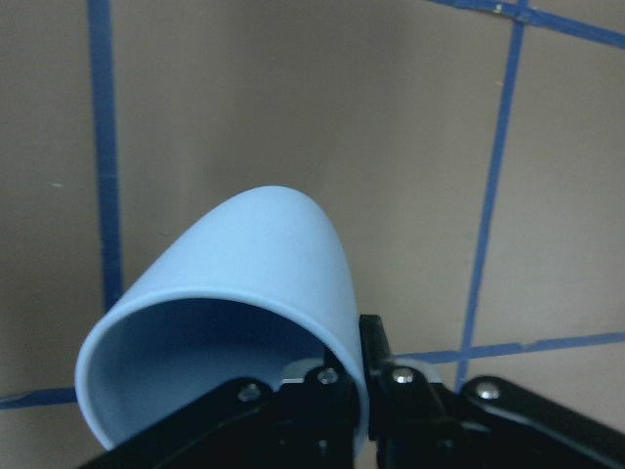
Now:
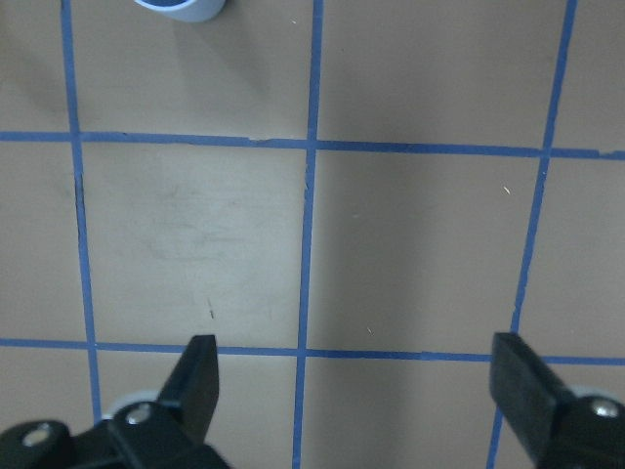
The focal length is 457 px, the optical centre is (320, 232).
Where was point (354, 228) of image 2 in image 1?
out of view
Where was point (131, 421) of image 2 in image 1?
on the gripper
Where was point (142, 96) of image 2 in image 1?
out of view
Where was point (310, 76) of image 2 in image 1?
hidden
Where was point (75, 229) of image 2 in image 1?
out of view
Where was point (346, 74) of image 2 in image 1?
hidden
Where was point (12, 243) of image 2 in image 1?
out of view
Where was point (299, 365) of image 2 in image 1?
out of view
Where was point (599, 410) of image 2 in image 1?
on the gripper
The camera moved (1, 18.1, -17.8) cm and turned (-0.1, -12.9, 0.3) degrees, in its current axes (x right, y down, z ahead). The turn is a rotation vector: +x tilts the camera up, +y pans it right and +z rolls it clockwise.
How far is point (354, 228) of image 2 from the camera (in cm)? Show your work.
Same point in image 1: out of view, so can't triangulate
Estimated depth ≈ 48.2 cm
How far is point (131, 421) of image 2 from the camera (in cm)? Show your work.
Same point in image 1: it moves with the camera, so can't triangulate
Estimated depth ≈ 9.6 cm
